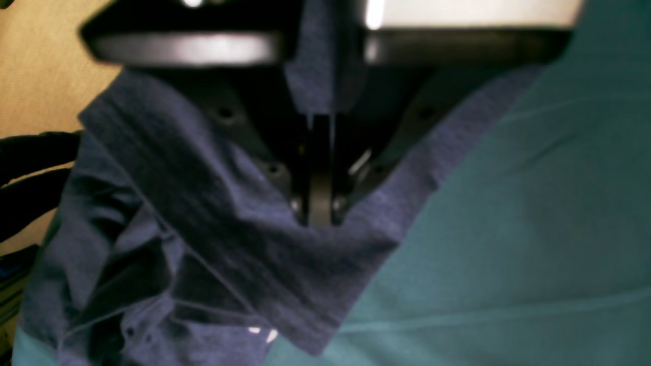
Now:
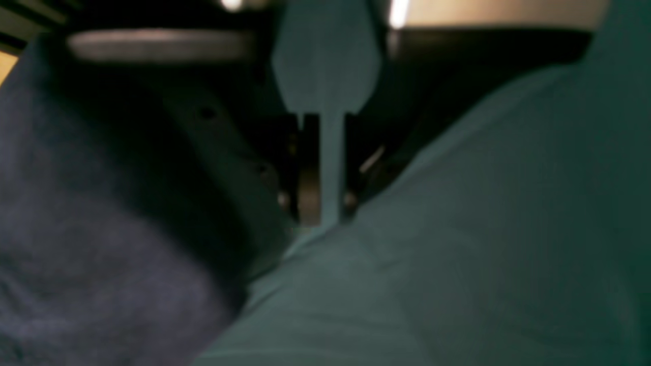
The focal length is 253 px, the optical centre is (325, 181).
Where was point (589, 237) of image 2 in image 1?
out of view
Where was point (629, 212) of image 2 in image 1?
out of view
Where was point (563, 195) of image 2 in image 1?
out of view
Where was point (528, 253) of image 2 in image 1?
out of view
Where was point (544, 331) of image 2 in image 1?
out of view
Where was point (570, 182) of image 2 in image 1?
out of view
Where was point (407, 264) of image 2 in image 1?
out of view
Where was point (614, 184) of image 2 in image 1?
out of view
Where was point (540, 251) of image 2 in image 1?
out of view
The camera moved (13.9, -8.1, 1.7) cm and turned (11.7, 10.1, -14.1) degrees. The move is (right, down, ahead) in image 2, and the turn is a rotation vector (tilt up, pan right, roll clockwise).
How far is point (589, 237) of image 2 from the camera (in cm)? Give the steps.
In image 1: out of view, so can't triangulate
Estimated depth ≈ 17.1 cm
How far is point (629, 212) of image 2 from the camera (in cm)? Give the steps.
In image 1: out of view, so can't triangulate
Estimated depth ≈ 17.2 cm
